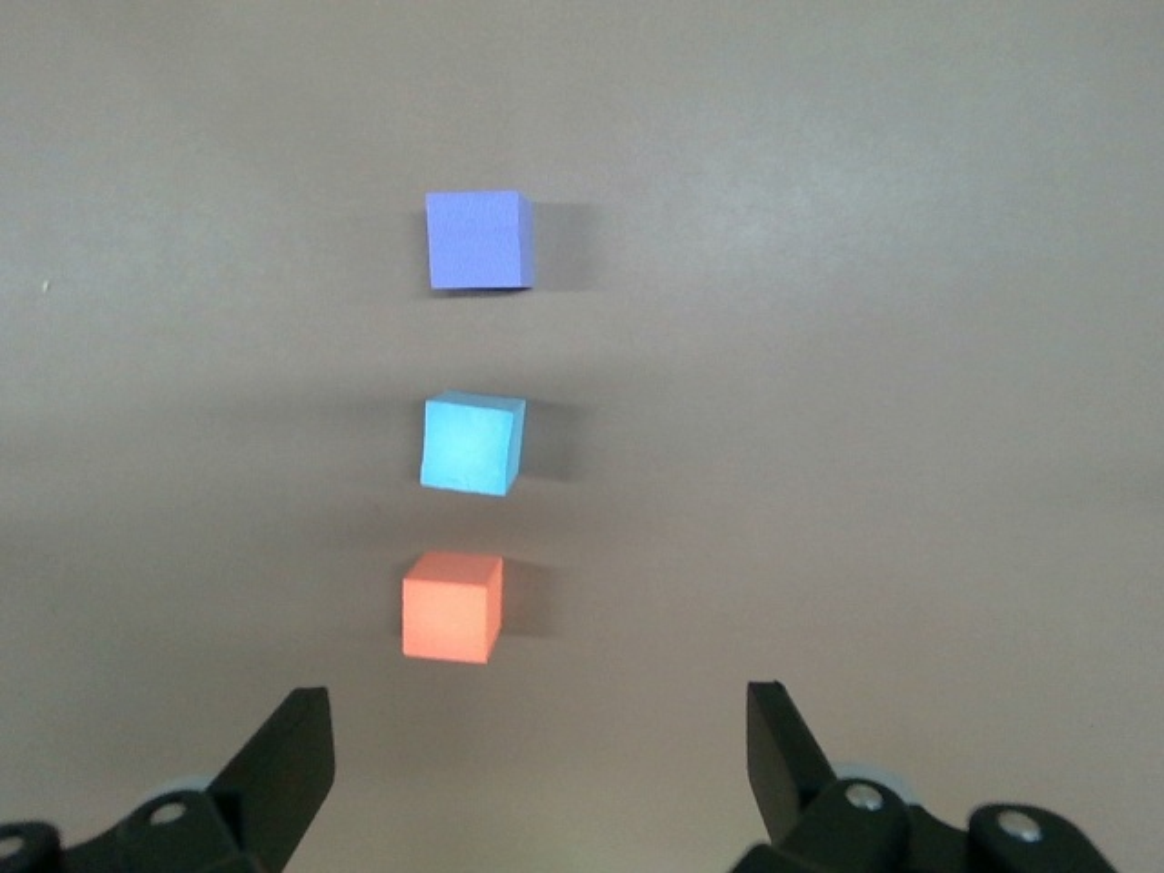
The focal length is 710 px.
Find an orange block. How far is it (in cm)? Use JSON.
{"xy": [450, 586], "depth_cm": 50.7}
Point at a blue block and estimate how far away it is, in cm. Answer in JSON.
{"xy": [479, 228], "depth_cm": 45.0}
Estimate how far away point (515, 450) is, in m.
0.507
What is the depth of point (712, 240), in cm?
49.9
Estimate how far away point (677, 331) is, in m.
0.514
